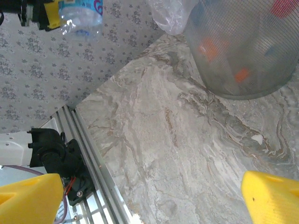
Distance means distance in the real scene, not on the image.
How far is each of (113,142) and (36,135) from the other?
0.602ft

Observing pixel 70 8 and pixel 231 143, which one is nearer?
pixel 70 8

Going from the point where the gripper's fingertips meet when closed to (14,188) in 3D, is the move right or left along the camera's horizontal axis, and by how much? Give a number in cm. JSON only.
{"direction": "left", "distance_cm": 5.6}

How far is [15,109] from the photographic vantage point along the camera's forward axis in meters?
0.637

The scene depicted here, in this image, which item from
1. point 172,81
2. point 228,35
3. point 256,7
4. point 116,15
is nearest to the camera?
point 256,7

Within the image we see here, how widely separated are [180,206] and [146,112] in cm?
25.6

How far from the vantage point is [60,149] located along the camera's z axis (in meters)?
0.423

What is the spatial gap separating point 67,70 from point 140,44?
1.006ft

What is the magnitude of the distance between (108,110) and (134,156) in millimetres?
211

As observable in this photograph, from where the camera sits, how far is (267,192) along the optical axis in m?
0.074

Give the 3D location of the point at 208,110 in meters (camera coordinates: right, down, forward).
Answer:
(0.139, -0.004, 0.438)

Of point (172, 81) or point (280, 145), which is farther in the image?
point (172, 81)

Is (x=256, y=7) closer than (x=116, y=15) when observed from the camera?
Yes

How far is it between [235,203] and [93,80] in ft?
2.095

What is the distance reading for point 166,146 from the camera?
1.407 feet

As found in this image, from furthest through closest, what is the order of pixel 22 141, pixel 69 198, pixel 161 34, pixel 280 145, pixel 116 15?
1. pixel 161 34
2. pixel 116 15
3. pixel 69 198
4. pixel 22 141
5. pixel 280 145

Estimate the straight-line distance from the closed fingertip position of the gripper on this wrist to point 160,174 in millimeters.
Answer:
318

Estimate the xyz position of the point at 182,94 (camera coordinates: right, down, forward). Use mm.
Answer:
(88, -49, 501)

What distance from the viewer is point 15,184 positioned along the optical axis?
77mm

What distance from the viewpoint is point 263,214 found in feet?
0.255

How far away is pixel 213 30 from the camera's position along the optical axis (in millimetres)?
293

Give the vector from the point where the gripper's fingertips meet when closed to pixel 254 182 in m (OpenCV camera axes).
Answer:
(0.047, -0.003, -0.010)

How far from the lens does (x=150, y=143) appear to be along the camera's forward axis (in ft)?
1.479

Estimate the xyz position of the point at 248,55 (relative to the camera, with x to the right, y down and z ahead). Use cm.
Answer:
(17.0, -9.7, 31.2)

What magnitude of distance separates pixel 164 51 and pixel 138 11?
192 millimetres

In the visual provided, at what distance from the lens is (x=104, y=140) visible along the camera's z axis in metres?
0.523

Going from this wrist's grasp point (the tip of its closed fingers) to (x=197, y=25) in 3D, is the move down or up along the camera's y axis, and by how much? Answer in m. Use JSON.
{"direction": "up", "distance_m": 0.181}
